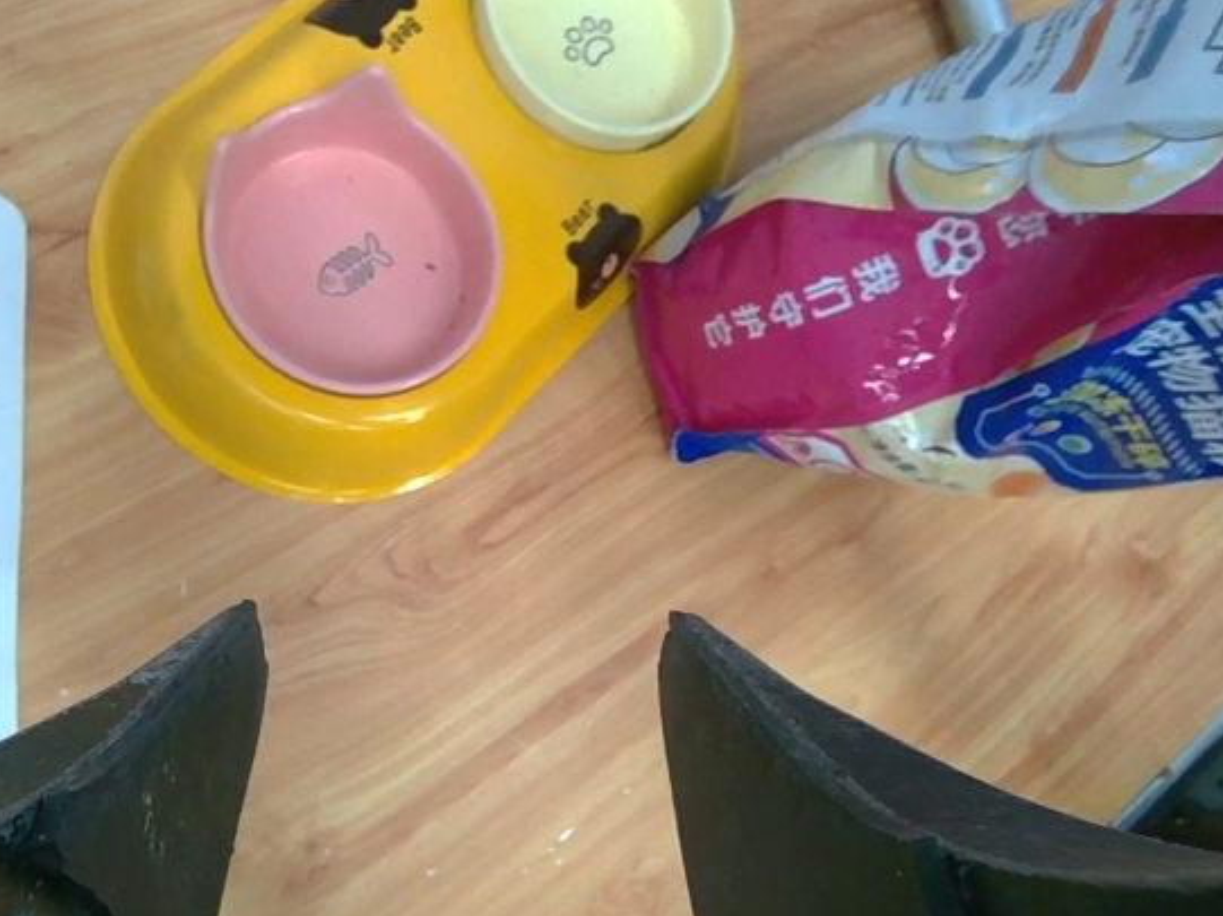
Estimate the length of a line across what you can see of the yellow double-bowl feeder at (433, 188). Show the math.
True size ≈ 20.6 cm
Opposite edges: (265, 20), (585, 340)
Size in pixels = sqrt((585 - 265)^2 + (340 - 20)^2) = 453 px
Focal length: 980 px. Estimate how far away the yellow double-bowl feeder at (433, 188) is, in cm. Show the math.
Distance = focal length * true size / size in pixels = 980 * 20.6 / 453 = 44.6 cm
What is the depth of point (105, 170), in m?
0.425
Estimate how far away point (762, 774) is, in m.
0.098
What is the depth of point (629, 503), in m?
0.503
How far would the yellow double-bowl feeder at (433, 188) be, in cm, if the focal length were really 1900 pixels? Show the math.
Distance = focal length * true size / size in pixels = 1900 * 20.6 / 453 = 86.4 cm
